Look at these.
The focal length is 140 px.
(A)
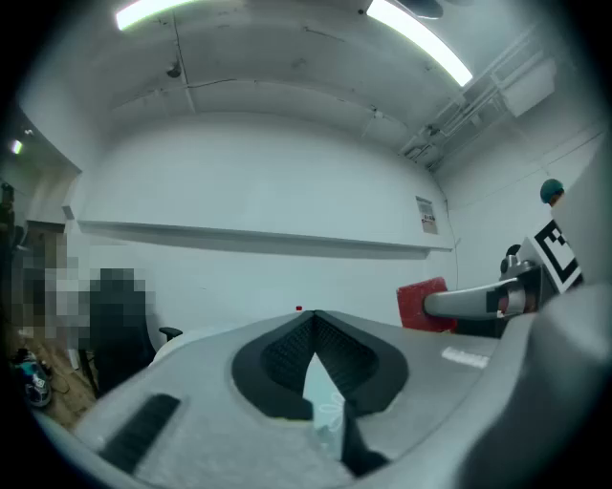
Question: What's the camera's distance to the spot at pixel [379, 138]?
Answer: 1.73 m

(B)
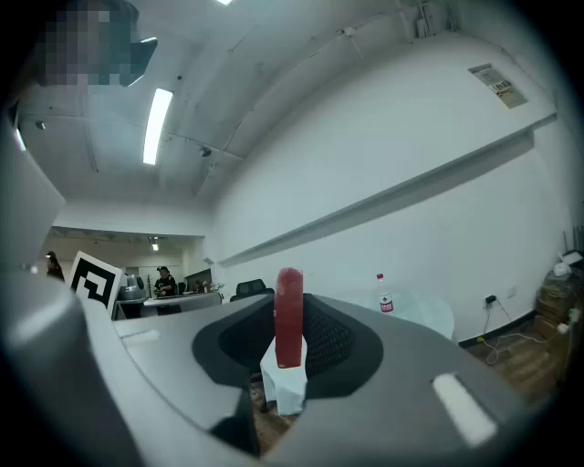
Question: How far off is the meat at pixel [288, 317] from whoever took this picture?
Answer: 0.09 m

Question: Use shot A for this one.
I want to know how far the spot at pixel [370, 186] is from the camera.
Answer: 1.52 m

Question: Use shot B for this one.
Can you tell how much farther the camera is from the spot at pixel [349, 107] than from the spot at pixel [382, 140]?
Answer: 0.16 m

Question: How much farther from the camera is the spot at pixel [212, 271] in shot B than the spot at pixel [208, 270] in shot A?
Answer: 1.95 m

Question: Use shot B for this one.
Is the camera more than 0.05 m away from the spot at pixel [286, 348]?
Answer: yes

